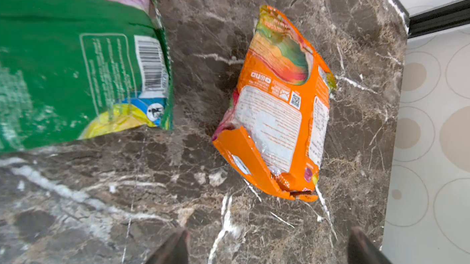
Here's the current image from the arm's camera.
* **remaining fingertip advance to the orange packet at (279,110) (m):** 0.098
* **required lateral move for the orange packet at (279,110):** right
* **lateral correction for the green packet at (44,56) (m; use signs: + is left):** 0.102
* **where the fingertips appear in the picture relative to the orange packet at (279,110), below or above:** below
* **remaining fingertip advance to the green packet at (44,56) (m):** 0.044
